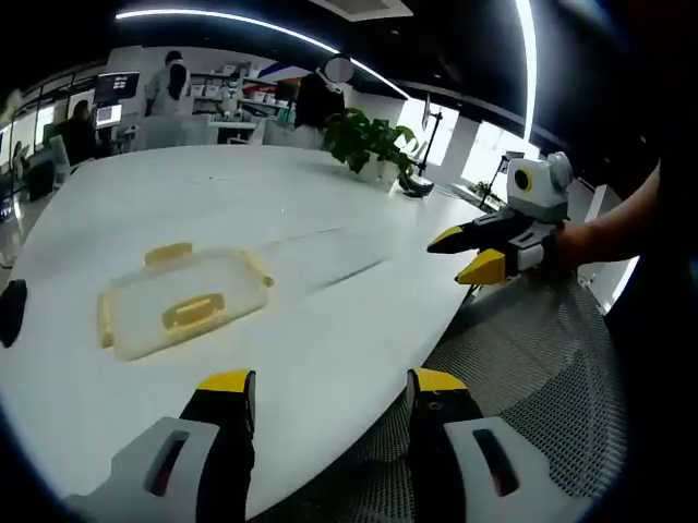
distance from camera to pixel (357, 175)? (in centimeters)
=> 95.9cm
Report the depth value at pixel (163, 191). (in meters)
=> 0.377m
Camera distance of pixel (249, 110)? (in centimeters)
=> 408.8cm
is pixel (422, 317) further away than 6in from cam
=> yep
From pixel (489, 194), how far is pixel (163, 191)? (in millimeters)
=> 4040mm
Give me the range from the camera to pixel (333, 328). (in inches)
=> 9.2in
